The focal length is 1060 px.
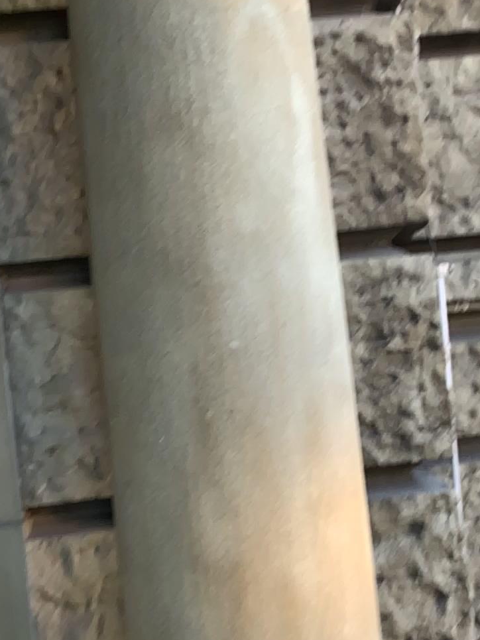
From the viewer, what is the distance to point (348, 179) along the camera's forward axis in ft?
7.35

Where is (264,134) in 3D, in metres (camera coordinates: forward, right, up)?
(1.62, 0.04, 0.28)

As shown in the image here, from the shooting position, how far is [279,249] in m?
1.61

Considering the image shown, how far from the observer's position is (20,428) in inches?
89.0

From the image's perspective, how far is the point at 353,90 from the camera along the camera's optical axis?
225 cm

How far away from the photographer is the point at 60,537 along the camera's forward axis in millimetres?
2196

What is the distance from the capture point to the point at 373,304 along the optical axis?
218 cm

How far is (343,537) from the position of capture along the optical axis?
164 cm

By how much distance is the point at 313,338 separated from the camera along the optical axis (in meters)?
1.64

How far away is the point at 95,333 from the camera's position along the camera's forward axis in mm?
1694

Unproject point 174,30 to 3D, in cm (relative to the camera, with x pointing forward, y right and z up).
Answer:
(160, -10, 43)

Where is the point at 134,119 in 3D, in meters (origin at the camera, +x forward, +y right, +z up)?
(1.62, -0.16, 0.30)
